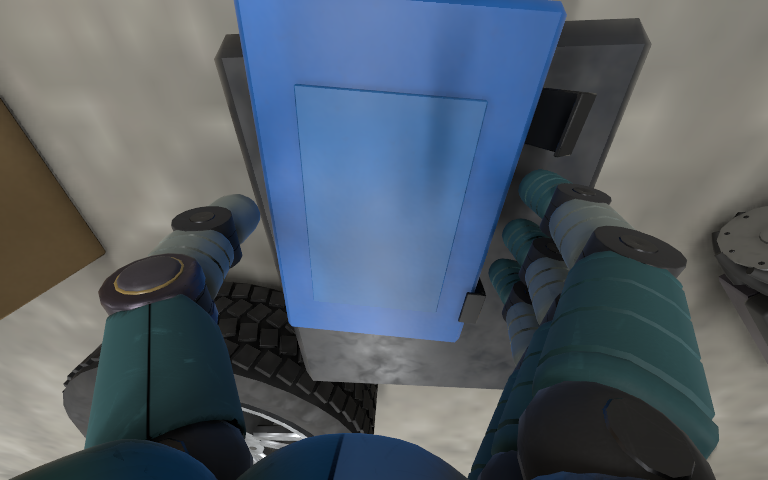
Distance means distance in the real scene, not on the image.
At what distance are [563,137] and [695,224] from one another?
1.668ft

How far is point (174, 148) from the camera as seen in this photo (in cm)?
44.4

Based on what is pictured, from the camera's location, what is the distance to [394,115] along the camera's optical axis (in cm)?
16.0

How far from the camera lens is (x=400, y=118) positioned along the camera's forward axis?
0.528ft

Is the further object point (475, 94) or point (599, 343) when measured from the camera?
point (475, 94)

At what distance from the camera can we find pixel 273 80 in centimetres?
15.7

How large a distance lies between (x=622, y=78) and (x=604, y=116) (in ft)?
0.08

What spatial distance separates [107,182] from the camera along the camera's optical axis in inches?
19.09

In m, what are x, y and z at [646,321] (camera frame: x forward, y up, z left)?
(0.068, -0.020, -0.065)

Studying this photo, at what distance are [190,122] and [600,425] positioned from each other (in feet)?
1.78

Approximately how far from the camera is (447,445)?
942 millimetres

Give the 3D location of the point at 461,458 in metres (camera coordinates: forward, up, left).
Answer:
(0.990, -0.785, -0.279)

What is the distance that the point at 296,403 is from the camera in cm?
45.3

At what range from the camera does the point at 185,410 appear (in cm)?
7.5

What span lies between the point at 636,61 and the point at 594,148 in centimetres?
5.8

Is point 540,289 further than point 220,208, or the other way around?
point 220,208

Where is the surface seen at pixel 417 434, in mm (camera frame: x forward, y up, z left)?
(914, -645, -111)

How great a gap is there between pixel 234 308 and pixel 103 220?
31.1cm

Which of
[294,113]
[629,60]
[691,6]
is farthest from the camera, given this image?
[691,6]

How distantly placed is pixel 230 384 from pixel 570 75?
0.26 meters

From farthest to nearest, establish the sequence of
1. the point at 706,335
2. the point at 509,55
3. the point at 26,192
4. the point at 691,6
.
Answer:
the point at 706,335 > the point at 26,192 > the point at 691,6 > the point at 509,55

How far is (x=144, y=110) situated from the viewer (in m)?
0.42

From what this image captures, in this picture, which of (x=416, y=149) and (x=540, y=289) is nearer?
(x=540, y=289)
